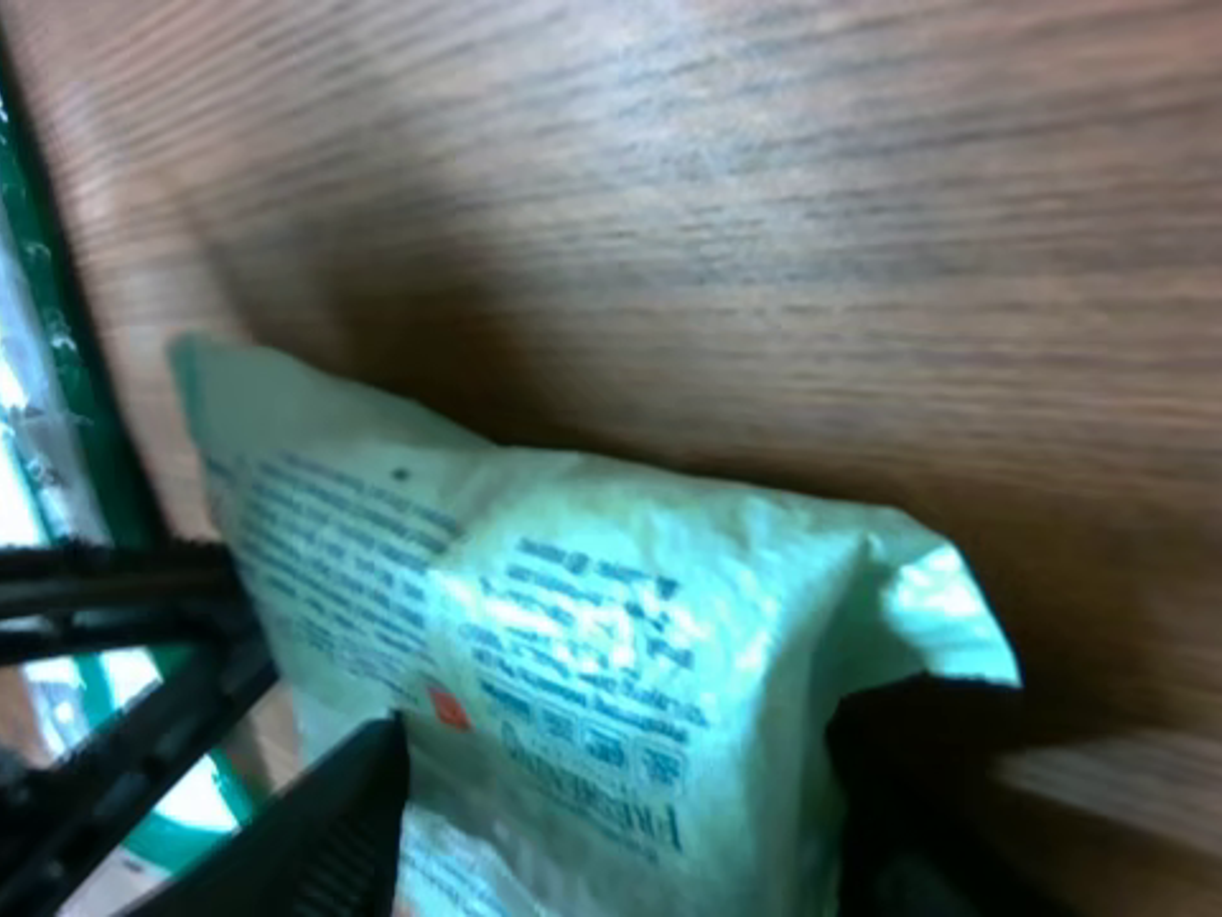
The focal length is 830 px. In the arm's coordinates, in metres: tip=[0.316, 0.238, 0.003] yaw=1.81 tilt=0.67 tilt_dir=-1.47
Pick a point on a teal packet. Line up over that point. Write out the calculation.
Teal packet: at (614, 620)
Going straight down, the gripper lands at: (608, 759)
Gap right in the picture ≈ 0.006 m
Gap up in the picture ≈ 0.024 m
Picture right, in the arm's axes = (cos(yaw), sin(yaw)) = (cos(1.81), sin(1.81)) = (-0.237, 0.972)
Picture up, in the arm's axes = (-sin(yaw), cos(yaw)) = (-0.972, -0.237)
Move = gap right × picture right + gap up × picture up = 0.006 × (-0.237, 0.972) + 0.024 × (-0.972, -0.237) = (-0.025, 0.000) m
New position = tip + move = (0.316, 0.238) + (-0.025, 0.000) = (0.291, 0.238) m
Length of the move = √((-0.025)² + 0.000²) = 0.025 m
Lined up to begin with (within 0.02 m)? 0.025 ≥ 0.02, so no
